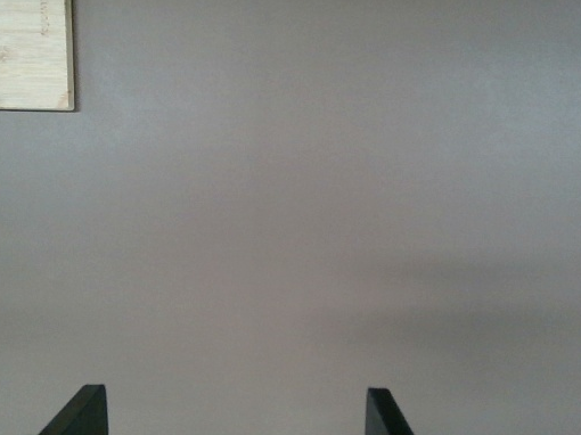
The spot at (x=424, y=419) lies at roughly 619 millimeters from the camera.
Seen from the camera, the spot at (x=176, y=303) lies at a depth of 591 millimeters.
Measured from the camera, the spot at (x=449, y=125) is 569 millimeters away.
Taking depth into account, the spot at (x=176, y=303) and the spot at (x=424, y=419) are 386 millimeters apart.
